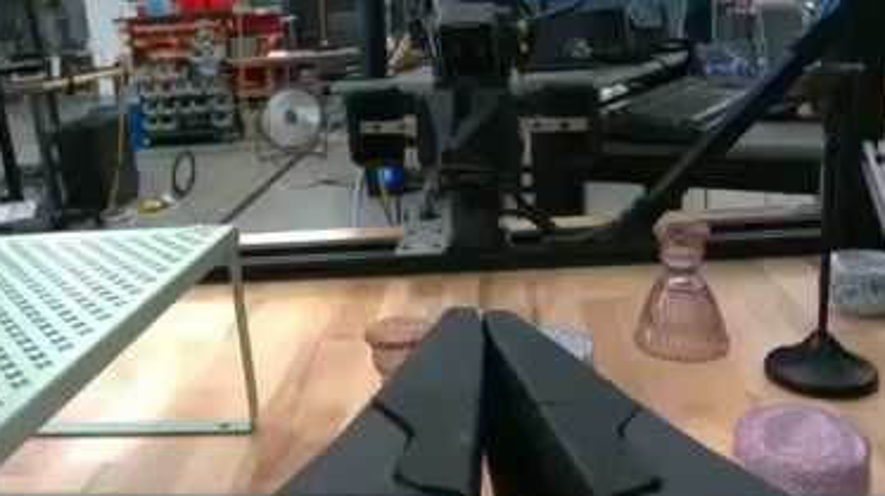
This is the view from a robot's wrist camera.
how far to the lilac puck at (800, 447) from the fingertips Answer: 34.1 cm
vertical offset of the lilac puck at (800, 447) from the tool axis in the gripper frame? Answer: down 18.6 cm
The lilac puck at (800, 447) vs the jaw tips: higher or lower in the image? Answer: lower
